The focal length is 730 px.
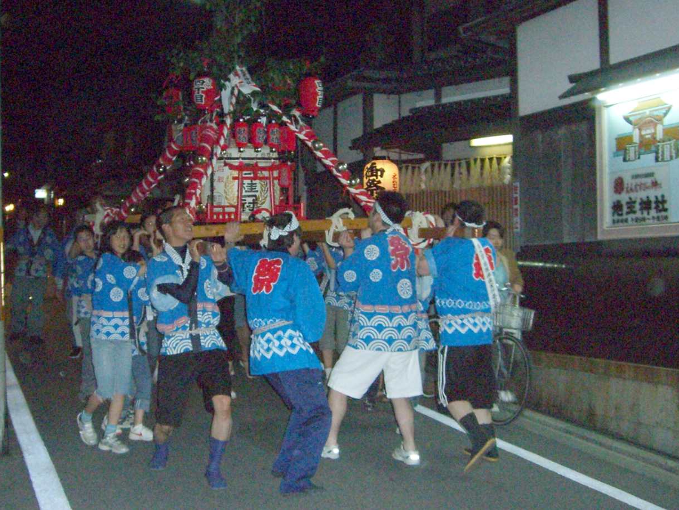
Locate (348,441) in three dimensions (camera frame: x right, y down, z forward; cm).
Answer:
(8, 165, 652)

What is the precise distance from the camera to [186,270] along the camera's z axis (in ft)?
16.9

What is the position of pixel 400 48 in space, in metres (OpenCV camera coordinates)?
(1.73, -5.88, 20.95)

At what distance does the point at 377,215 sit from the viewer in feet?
18.9

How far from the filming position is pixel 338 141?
63.8 ft

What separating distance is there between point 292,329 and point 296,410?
0.55 metres

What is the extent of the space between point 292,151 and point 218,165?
60.1 inches

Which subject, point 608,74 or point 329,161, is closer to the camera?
point 608,74

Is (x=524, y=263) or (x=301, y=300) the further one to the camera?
(x=524, y=263)

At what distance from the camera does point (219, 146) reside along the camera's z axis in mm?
11801

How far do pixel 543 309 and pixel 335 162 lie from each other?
4.10 meters

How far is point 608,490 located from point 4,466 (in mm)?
4574

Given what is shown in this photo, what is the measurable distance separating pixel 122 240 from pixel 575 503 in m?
4.24

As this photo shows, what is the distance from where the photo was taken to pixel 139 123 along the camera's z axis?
101 feet

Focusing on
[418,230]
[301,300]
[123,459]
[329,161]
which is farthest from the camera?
[329,161]

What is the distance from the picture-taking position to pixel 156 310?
539 cm

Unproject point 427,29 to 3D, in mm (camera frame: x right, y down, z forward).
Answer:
(2430, -6220, 20291)

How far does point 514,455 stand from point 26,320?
8509 mm

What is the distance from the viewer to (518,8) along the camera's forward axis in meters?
9.79

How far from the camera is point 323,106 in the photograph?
66.1 feet

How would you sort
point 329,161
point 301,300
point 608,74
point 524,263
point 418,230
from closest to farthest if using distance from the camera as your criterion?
1. point 301,300
2. point 418,230
3. point 608,74
4. point 524,263
5. point 329,161

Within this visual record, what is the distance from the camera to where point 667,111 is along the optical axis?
7.97 metres

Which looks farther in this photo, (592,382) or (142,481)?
(592,382)
